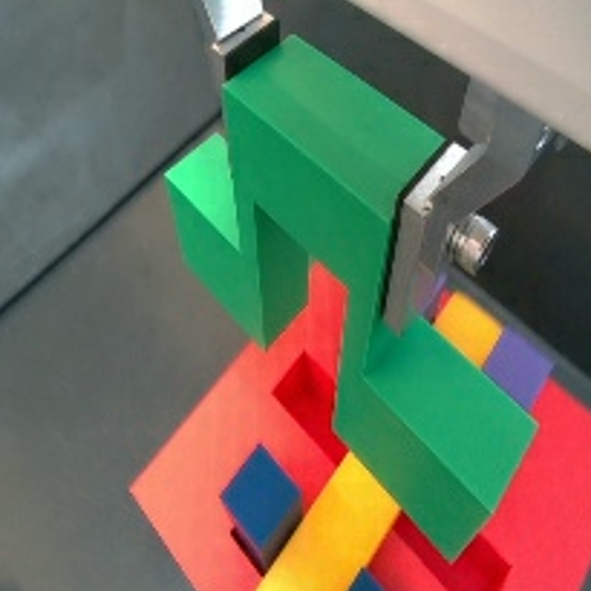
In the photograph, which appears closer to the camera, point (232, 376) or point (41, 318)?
point (232, 376)

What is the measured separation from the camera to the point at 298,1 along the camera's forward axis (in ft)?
1.341

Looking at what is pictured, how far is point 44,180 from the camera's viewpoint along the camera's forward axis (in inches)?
16.73

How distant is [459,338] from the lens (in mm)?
290

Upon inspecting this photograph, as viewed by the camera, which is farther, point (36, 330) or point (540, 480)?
point (36, 330)

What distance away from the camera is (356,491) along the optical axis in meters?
0.249

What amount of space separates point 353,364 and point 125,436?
0.865 feet

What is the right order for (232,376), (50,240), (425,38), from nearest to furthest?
1. (425,38)
2. (232,376)
3. (50,240)

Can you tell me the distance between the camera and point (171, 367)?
380 mm

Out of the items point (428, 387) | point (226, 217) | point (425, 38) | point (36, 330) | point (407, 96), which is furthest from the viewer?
point (36, 330)

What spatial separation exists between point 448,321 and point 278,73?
19.9cm

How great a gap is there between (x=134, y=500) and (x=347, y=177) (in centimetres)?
29.0

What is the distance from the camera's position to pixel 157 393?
37.0 centimetres

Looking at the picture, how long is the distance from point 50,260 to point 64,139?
88 mm

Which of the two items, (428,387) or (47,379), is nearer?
(428,387)

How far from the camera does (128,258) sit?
16.99 inches

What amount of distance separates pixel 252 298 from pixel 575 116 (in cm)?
13.9

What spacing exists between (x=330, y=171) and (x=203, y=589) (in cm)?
21.6

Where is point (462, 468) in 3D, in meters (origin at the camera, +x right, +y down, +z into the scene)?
(0.052, 0.041, 0.138)

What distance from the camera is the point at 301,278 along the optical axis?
20.1 cm

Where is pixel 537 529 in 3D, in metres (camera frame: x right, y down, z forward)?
(0.145, 0.105, 0.261)

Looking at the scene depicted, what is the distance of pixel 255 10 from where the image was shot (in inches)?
5.54

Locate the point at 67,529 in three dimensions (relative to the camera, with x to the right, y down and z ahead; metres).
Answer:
(-0.168, 0.130, 0.327)
